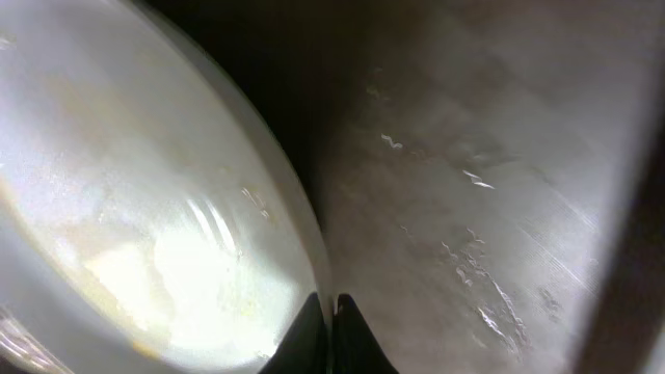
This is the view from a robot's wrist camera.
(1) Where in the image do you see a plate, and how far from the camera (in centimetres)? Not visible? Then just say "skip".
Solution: column 135, row 197, 11.7 cm
